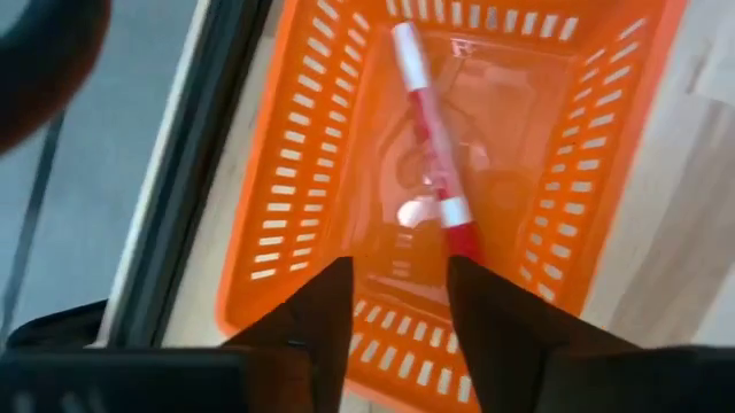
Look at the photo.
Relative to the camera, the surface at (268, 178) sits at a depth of 14 centimetres.
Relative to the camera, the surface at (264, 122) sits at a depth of 13 centimetres.
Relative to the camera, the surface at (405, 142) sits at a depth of 17 centimetres.
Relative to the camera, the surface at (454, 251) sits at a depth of 16 centimetres.
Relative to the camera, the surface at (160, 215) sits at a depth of 20 centimetres.
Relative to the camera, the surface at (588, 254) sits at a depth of 11 centimetres.
